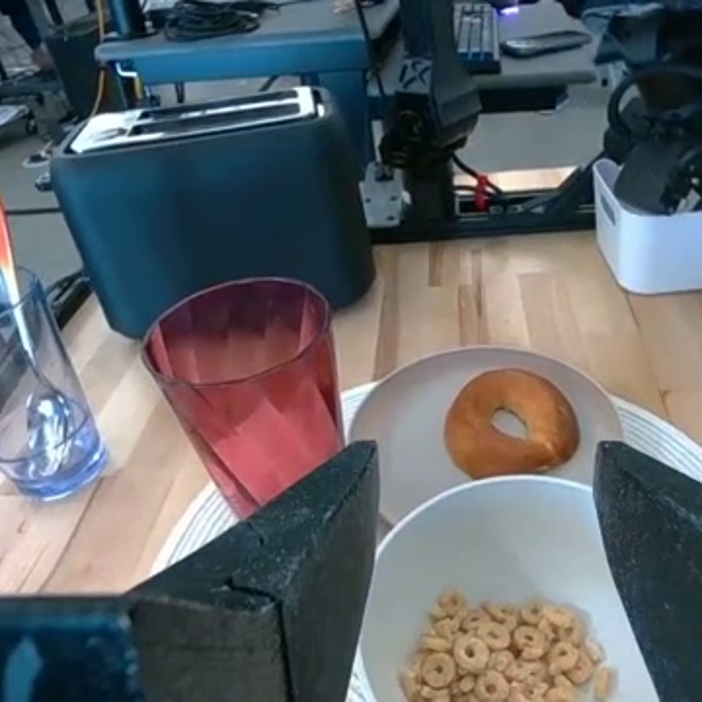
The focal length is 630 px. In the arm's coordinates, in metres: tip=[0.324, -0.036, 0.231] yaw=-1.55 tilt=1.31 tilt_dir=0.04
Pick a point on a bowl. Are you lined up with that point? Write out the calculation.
Bowl: pixel (504, 585)
Going straight down, the gripper lands: below the picture
Error right in the picture ≈ 0.013 m
Error up in the picture ≈ 0.122 m
Picture right, in the arm's axes = (cos(yaw), sin(yaw)) = (cos(-1.55), sin(-1.55)) = (0.021, -1.000)
Picture up, in the arm's axes = (-sin(yaw), cos(yaw)) = (1.000, 0.021)
Move = error right * picture right + error up * picture up = 0.013 * (0.021, -1.000) + 0.122 * (1.000, 0.021) = (0.122, -0.010) m
Target = tip + move = (0.324, -0.036) + (0.122, -0.010) = (0.446, -0.046) m
Distance to move = sqrt(0.122^2 + (-0.010)^2) = 0.122 m
Lined up (within 0.02 m)? 0.122 >= 0.02, so no
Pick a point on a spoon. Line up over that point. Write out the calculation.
Spoon: pixel (12, 312)
Going straight down, the gripper lands: below the picture
Error right in the picture ≈ -0.266 m
Error up in the picture ≈ 0.239 m
Picture right, in the arm's axes = (cos(yaw), sin(yaw)) = (cos(-1.55), sin(-1.55)) = (0.021, -1.000)
Picture up, in the arm's axes = (-sin(yaw), cos(yaw)) = (1.000, 0.021)
Move = error right * picture right + error up * picture up = -0.266 * (0.021, -1.000) + 0.239 * (1.000, 0.021) = (0.233, 0.271) m
Target = tip + move = (0.324, -0.036) + (0.233, 0.271) = (0.557, 0.235) m
Distance to move = sqrt(0.233^2 + 0.271^2) = 0.357 m
Already lined up (within 0.02 m)? 0.357 >= 0.02, so no
